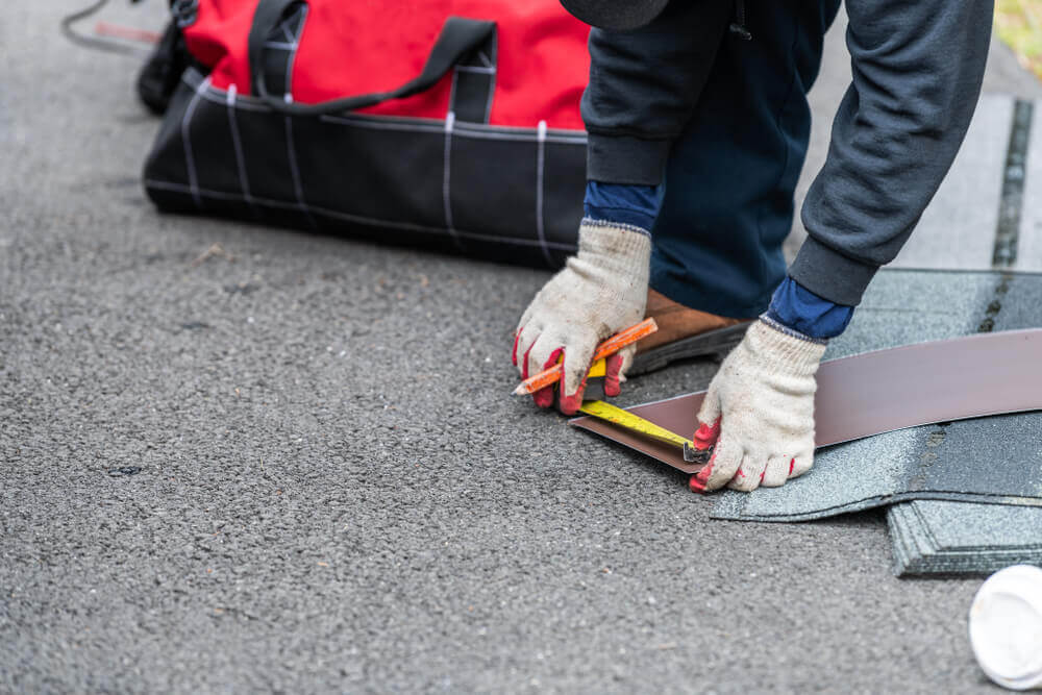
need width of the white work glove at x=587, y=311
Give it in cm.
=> 10.7 centimeters
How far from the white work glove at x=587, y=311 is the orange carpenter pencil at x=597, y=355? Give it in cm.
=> 4.7 centimeters
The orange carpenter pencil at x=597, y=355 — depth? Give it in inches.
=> 58.3 inches
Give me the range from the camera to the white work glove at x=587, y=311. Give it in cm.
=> 146.7 centimeters
